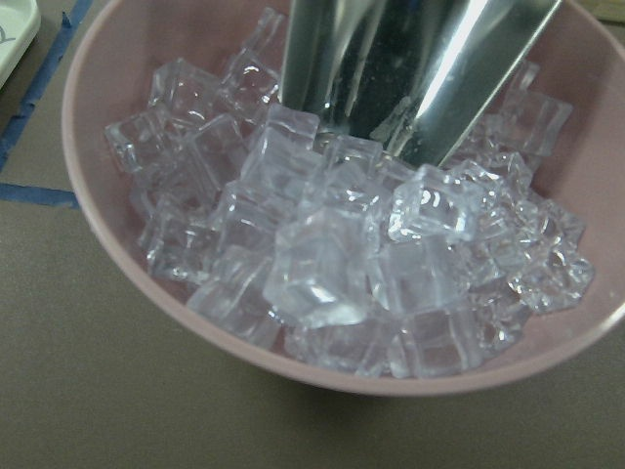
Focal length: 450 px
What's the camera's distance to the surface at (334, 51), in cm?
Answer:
18 cm
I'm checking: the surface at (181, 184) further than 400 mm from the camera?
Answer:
nope
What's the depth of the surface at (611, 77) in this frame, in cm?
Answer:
18 cm
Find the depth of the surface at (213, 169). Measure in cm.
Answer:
18 cm
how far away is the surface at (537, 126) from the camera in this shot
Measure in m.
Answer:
0.20 m
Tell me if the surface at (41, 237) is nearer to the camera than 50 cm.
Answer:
yep
